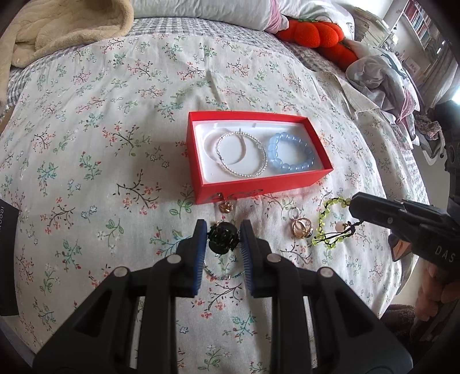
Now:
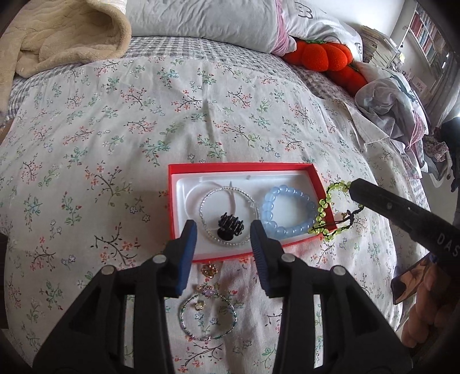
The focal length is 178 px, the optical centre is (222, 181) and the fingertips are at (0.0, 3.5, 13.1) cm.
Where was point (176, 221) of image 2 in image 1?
[197, 159]
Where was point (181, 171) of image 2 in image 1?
[199, 119]
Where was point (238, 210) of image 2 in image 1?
[248, 150]
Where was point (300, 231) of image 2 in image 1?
[302, 169]
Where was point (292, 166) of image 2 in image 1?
[290, 118]
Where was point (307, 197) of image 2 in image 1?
[304, 143]
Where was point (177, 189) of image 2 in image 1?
[196, 133]
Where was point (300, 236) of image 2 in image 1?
[302, 172]
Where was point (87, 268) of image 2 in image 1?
[109, 216]
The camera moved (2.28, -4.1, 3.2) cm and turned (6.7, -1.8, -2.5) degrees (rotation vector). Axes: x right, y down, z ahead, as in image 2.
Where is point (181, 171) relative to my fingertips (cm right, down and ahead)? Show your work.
Same point in image 1: (199, 119)
Lens distortion: too large to triangulate
Depth by eye ≈ 17.6 cm
Right of the camera = (x - centre x) * depth / focal length = (181 - 222) * 17.6 / 178 = -4.1 cm
Down from the camera = (y - centre y) * depth / focal length = (171 - 181) * 17.6 / 178 = -1.0 cm
From the fingertips = (right, down, depth) - fingertips = (-4.1, -1.0, 17.6) - (0.0, 3.5, 13.1) = (-4.1, -4.5, 4.5) cm
Between the fingers? no
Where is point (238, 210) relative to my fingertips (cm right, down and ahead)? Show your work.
Same point in image 1: (248, 150)
Lens distortion: small
Corrected for the turn = (248, 150) rotated by (-6.7, 1.8, 2.5) degrees = (254, 172)
Disparity in y = 172 - 210 = -38 px
Pixels from centre = 172 - 181 = -9 px
Depth = (focal length * move down - pixels from centre * move ahead) / disparity = (178 * (-4.1) - (-9) * 3.2) / (-38) = (-729.8 - (-28.8)) / (-38) = -701 / (-38) = 18.4 cm
Right of the camera = (x - centre x) * depth / focal length = (238 - 222) * 18.4 / 178 = 1.7 cm
Down from the camera = (y - centre y) * depth / focal length = (210 - 181) * 18.4 / 178 = 3.0 cm
From the fingertips = (right, down, depth) - fingertips = (1.7, 3.0, 18.4) - (0.0, 3.5, 13.1) = (1.7, -0.5, 5.3) cm
Between the fingers? no
